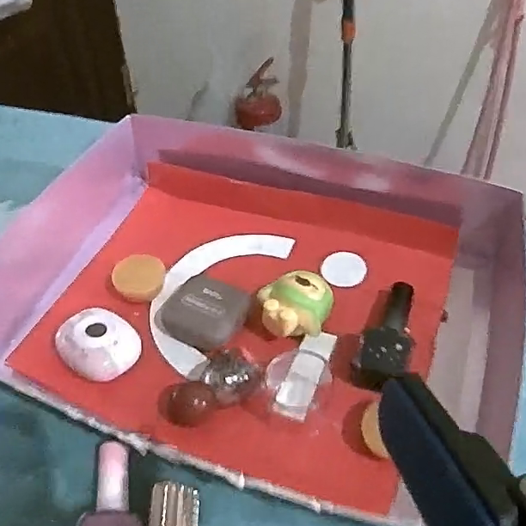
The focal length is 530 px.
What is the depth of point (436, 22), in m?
1.061
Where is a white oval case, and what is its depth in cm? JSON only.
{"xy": [96, 344], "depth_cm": 30.8}
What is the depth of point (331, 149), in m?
0.362
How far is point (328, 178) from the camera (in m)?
0.377
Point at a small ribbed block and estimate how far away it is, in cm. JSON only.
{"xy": [174, 511], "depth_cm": 23.6}
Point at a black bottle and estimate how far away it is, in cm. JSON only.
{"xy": [387, 339], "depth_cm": 29.1}
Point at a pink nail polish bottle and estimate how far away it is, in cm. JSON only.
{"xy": [112, 524], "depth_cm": 23.7}
